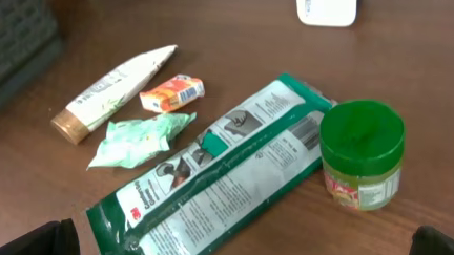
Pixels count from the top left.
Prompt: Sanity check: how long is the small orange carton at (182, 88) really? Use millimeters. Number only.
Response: 84

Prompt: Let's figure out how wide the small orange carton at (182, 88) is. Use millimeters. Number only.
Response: 40

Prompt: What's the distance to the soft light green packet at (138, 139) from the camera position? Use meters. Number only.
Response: 0.41

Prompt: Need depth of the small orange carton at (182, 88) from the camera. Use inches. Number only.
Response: 18

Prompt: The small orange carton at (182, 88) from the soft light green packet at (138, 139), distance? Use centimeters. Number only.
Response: 9

